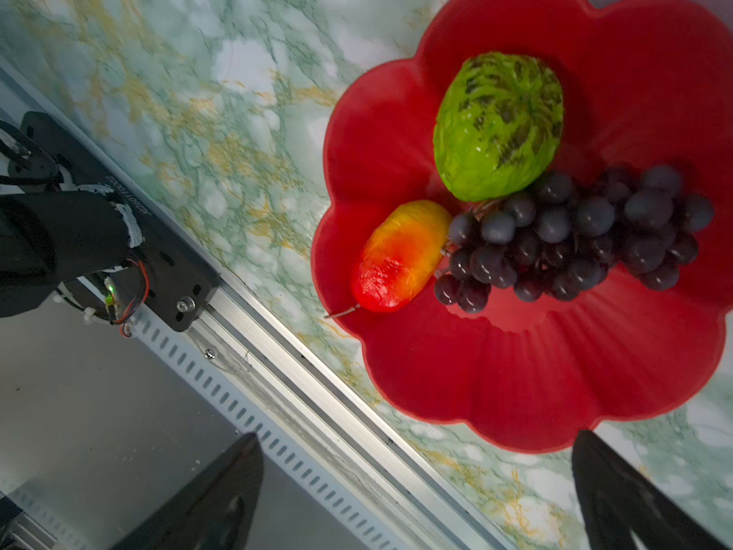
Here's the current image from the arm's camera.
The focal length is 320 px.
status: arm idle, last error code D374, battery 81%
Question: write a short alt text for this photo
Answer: A robot wrist view of a scalloped bowl holding fruit on a marble-patterned surface, beside a metal rail.

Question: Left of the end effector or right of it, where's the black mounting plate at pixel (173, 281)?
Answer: Left

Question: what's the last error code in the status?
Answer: it's D374

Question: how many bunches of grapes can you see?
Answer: There is one bunch of grapes.

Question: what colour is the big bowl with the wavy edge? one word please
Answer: red

